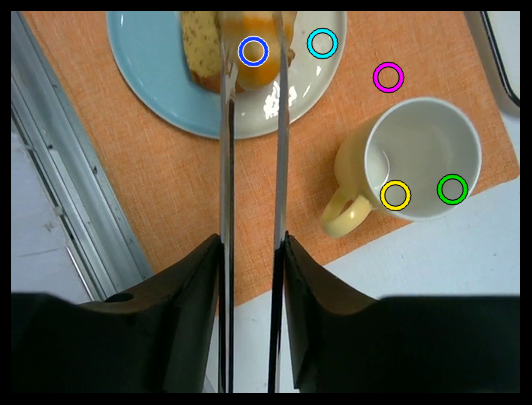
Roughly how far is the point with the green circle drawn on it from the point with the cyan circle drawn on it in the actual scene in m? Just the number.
0.171
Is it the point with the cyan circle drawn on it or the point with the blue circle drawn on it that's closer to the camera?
point with the blue circle drawn on it
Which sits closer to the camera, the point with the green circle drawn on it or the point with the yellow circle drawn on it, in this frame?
point with the green circle drawn on it
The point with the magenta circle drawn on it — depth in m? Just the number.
0.294
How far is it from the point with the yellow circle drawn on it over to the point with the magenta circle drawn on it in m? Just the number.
0.115
